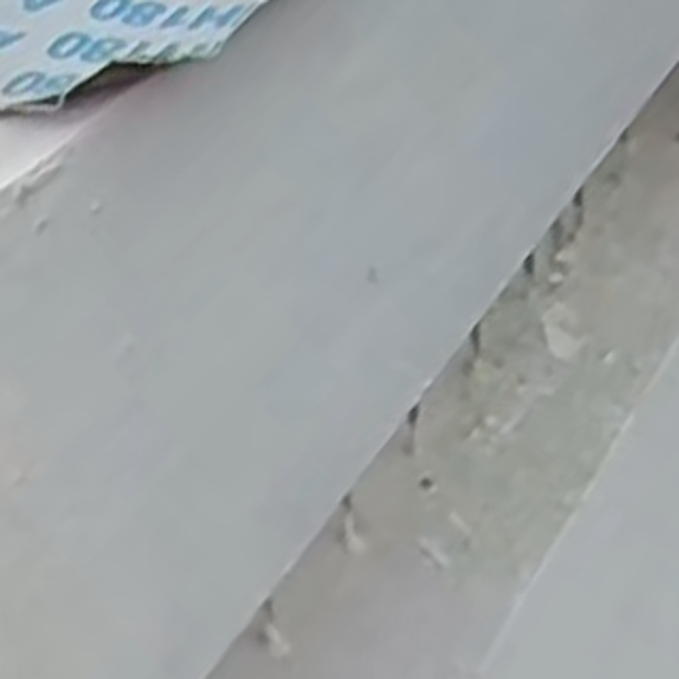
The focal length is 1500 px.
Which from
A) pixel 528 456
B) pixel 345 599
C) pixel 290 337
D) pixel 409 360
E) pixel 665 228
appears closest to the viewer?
pixel 290 337

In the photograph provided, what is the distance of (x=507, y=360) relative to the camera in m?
0.976

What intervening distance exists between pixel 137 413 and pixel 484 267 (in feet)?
0.631

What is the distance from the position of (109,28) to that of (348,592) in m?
0.564

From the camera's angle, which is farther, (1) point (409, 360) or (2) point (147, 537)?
(1) point (409, 360)

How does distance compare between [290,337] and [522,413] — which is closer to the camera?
[290,337]

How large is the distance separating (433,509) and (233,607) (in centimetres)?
47.7

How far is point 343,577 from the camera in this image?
0.847 meters

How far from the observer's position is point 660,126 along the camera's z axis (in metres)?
1.123

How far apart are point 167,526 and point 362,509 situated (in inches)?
20.32

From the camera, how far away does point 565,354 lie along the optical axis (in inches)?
38.64

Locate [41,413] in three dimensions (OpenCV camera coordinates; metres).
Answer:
(-0.061, 0.015, 0.308)

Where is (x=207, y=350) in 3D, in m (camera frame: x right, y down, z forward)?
(-0.032, 0.002, 0.364)

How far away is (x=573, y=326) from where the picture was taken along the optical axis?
3.318ft

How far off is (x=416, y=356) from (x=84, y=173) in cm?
19.8

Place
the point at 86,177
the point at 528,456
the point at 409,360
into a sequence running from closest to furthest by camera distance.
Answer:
1. the point at 86,177
2. the point at 409,360
3. the point at 528,456

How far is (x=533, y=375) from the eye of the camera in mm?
966

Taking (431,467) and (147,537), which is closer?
(147,537)

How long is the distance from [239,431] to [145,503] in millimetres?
42

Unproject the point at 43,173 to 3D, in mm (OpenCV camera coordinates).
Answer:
(-56, -31, 284)

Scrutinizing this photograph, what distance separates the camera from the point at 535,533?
87.3 centimetres

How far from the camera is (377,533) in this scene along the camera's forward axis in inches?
34.20

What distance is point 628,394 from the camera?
95.6 centimetres
